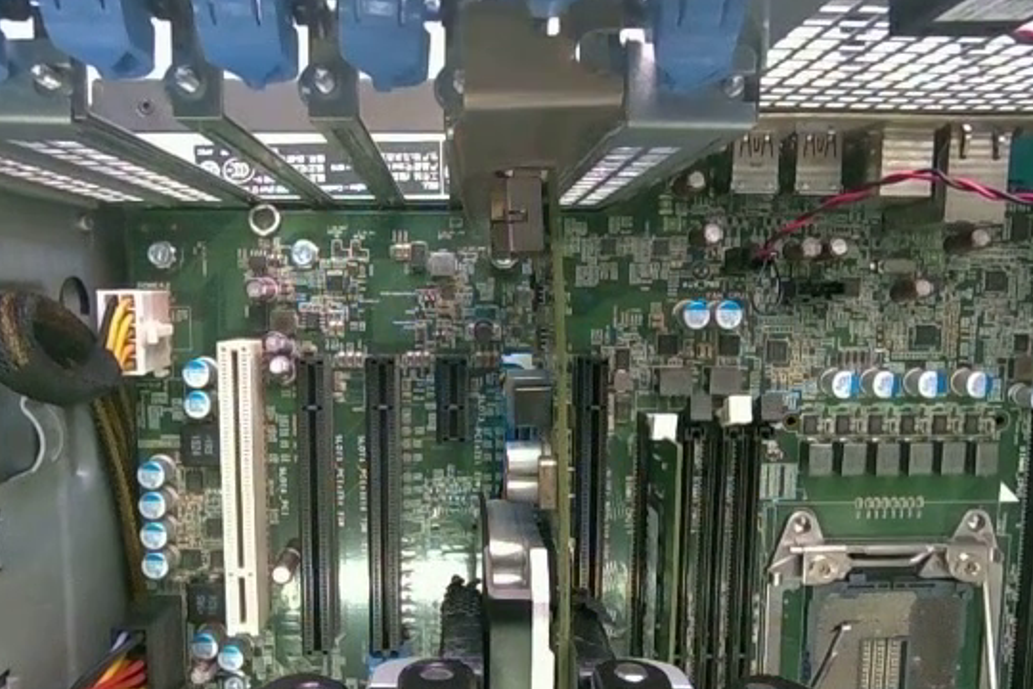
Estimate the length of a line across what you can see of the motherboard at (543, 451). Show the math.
True size ~ 27.5 cm
Edge pixels: (138, 425), (1026, 483)
Apparent size = sqrt((1026 - 138)**2 + (483 - 425)**2) = 890 px
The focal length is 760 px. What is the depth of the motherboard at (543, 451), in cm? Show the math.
Depth = focal length * true size / apparent size = 760 * 27.5 / 890 = 23.5 cm
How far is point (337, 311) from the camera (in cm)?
22.3
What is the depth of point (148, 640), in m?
0.209
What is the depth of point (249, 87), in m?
0.111
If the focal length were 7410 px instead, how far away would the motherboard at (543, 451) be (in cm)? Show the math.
Depth = focal length * true size / apparent size = 7410 * 27.5 / 890 = 229.0 cm
